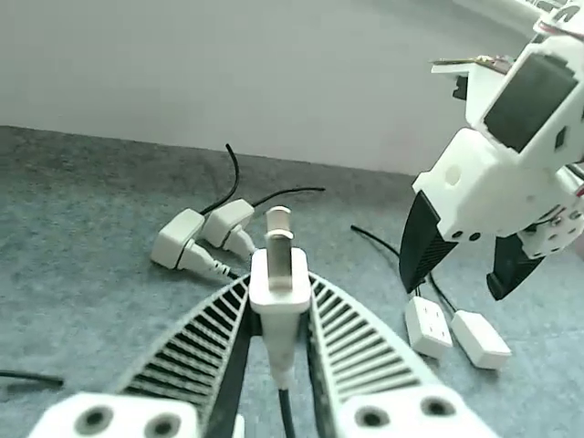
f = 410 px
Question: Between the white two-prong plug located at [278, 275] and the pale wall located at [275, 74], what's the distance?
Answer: 39.6 cm

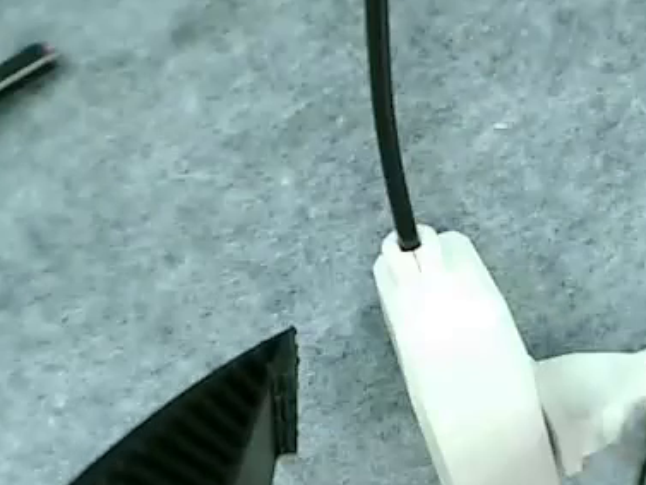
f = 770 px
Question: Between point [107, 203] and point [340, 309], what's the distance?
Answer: 4.8 cm

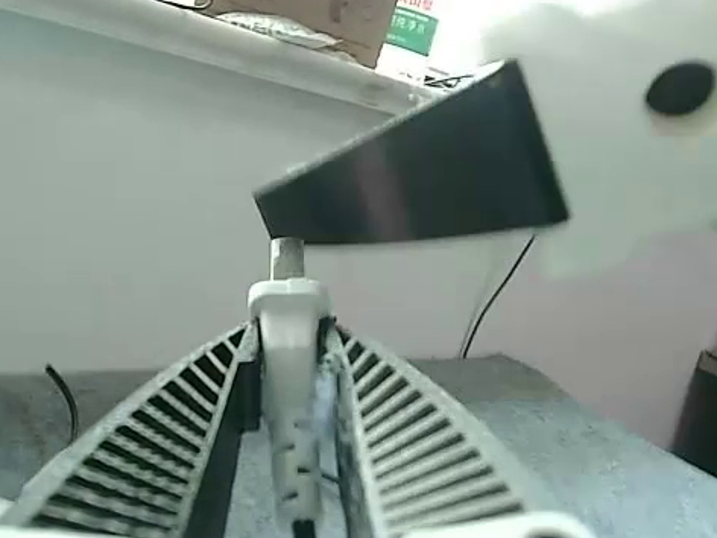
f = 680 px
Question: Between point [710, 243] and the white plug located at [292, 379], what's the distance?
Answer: 101.9 cm

